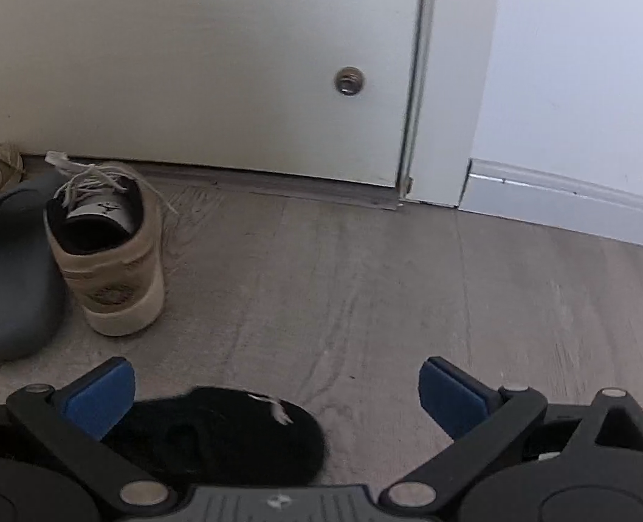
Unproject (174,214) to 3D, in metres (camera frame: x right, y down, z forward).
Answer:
(-0.162, -0.051, 0.479)

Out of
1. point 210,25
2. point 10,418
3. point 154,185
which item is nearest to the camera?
point 10,418

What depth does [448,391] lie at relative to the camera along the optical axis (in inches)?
4.40

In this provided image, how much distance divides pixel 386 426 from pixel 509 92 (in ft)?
1.13

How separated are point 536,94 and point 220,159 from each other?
0.36m

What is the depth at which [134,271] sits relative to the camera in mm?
331

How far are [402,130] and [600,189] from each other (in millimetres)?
257

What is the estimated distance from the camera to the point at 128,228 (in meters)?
0.34

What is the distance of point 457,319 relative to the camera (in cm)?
39.4

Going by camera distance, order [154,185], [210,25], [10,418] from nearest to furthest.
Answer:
[10,418] → [210,25] → [154,185]

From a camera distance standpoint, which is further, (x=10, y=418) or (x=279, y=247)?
(x=279, y=247)

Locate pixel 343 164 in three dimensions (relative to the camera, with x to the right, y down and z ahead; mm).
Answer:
(25, -108, 501)

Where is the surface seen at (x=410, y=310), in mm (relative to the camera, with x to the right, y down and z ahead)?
(80, 45, 400)

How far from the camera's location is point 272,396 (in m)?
0.32

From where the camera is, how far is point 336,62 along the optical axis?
42.1 cm

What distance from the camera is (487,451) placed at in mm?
65

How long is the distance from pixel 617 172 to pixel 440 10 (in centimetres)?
28.6

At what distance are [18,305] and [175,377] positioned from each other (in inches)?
6.12

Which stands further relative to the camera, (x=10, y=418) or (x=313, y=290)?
(x=313, y=290)

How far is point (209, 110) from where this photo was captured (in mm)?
474

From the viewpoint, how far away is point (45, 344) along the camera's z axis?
1.086 feet

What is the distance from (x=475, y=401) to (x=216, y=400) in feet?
0.77
